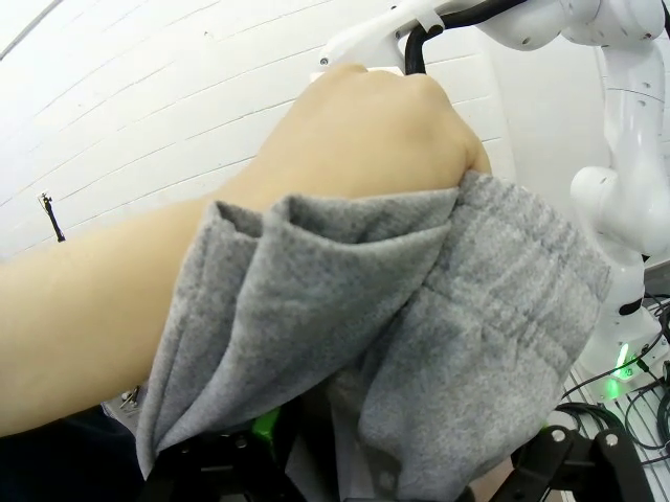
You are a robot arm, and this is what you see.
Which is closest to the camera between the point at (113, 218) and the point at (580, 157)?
point at (580, 157)

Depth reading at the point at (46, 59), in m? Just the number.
1.45

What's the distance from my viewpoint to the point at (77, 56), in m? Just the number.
1.46

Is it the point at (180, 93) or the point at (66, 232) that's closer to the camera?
point at (180, 93)

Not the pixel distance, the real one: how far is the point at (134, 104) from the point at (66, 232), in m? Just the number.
0.93

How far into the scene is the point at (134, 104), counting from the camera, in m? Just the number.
1.58

